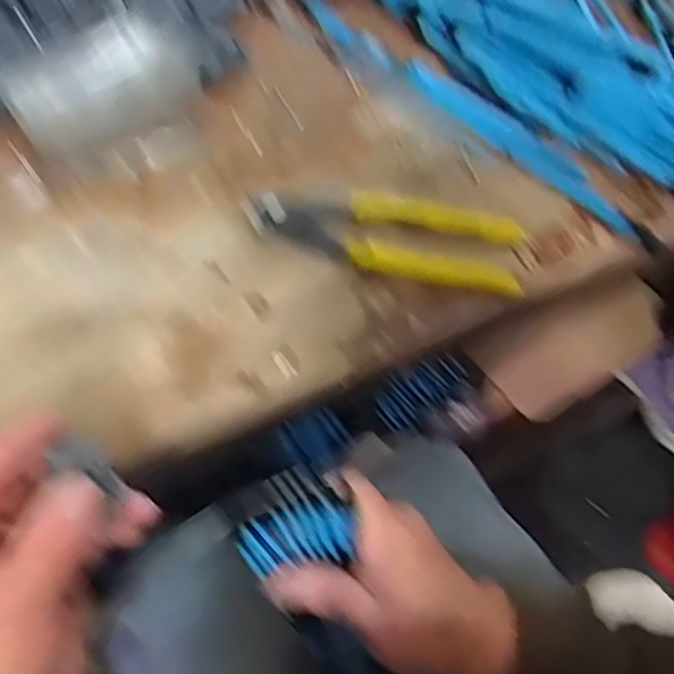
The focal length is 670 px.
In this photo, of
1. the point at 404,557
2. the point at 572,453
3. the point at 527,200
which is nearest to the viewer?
the point at 404,557

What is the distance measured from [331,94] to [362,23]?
7.4cm

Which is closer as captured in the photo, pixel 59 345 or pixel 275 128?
pixel 59 345

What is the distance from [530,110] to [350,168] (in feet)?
0.434

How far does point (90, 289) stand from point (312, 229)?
0.136m

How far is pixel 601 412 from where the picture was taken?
1083 millimetres

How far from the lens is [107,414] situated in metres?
0.359

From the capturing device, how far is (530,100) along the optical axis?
460 mm

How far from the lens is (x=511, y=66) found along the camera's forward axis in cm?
46.6

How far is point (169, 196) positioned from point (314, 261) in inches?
4.09

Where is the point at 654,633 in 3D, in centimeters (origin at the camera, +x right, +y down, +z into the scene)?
(15.5, 14.5, 31.6)

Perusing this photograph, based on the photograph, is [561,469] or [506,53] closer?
[506,53]

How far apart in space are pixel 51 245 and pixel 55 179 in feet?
0.169

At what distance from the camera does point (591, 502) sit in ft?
3.710

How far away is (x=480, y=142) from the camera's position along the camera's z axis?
457mm

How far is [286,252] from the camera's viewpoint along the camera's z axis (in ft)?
1.330

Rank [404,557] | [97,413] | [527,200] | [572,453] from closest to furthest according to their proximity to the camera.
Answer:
[404,557]
[97,413]
[527,200]
[572,453]

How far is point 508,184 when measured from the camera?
17.46 inches

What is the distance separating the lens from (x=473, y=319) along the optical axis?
389mm

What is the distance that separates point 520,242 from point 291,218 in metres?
0.143

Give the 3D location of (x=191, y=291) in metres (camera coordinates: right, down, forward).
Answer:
(-0.085, -0.026, 0.392)

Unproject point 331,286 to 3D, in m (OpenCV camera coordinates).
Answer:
(-0.003, -0.030, 0.399)

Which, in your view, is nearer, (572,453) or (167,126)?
(167,126)
